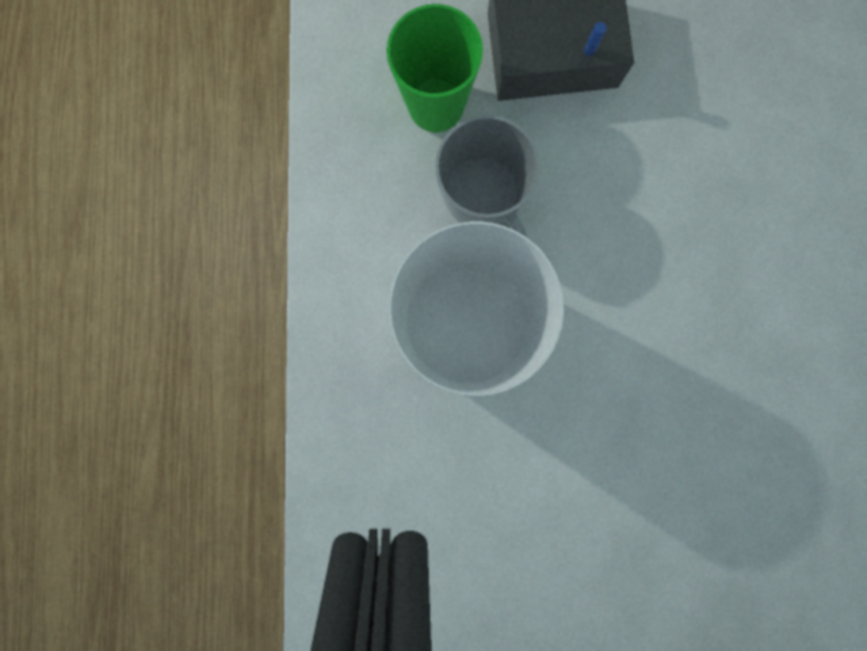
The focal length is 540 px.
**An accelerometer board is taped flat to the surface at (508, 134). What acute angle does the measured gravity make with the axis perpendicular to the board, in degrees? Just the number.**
86

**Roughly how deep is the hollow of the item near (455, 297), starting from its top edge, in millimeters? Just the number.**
139

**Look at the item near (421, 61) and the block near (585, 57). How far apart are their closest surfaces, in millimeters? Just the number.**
28

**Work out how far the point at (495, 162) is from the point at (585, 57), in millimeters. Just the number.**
123

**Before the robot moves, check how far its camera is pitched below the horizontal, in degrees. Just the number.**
86

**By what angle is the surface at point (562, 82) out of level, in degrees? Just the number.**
90

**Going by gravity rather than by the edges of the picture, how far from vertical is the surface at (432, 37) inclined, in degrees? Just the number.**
7

